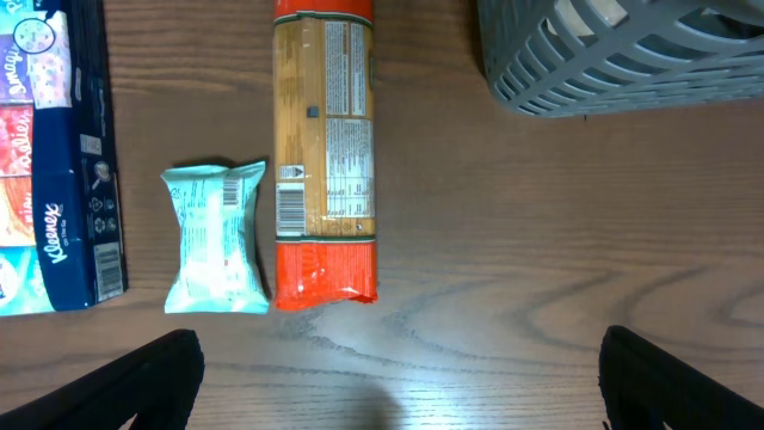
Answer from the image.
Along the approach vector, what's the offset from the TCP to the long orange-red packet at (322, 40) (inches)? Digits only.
10.5

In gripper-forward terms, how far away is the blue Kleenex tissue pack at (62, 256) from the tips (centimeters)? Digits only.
17.6

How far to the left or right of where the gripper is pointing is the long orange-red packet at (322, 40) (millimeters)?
49 to the left

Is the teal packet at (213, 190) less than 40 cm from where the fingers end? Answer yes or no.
yes

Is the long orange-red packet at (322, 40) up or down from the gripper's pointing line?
up

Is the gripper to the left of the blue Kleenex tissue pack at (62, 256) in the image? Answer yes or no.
no

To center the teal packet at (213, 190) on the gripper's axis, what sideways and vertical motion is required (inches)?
5.5 to the left; 1.9 down

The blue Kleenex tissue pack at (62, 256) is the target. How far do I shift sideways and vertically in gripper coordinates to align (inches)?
9.6 to the left; 3.3 down

